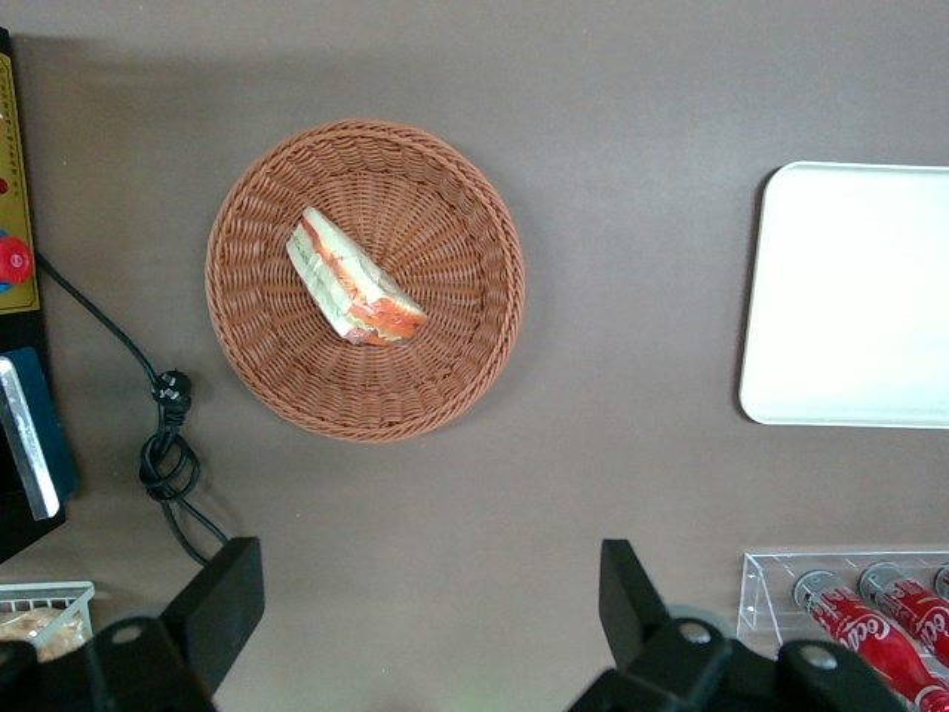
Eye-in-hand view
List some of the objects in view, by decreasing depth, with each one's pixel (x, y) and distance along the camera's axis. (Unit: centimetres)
1. clear plastic bin: [768, 617], 65.3 cm
2. white plastic basket: [68, 598], 62.6 cm
3. red coca-cola bottle: [826, 598], 61.4 cm
4. packaged bread: [71, 632], 60.9 cm
5. white rectangular tray: [848, 325], 59.0 cm
6. red coca-cola bottle: [923, 614], 57.9 cm
7. round wicker basket: [418, 208], 55.1 cm
8. wrapped sandwich: [359, 300], 45.7 cm

